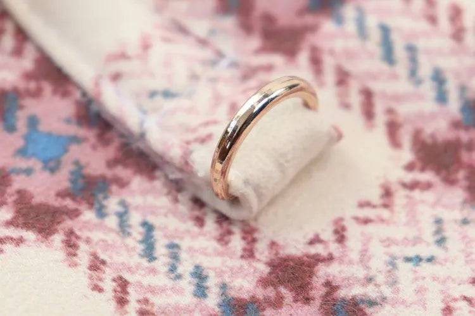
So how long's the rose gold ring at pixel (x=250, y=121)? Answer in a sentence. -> End to end, the rose gold ring at pixel (x=250, y=121) spans about 18 mm.
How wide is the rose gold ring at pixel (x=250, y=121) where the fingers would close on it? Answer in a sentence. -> To fit around the rose gold ring at pixel (x=250, y=121), the fingers should spread 3 mm.
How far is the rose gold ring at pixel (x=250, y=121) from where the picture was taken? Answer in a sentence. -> From where the picture was taken, the rose gold ring at pixel (x=250, y=121) is about 108 mm away.
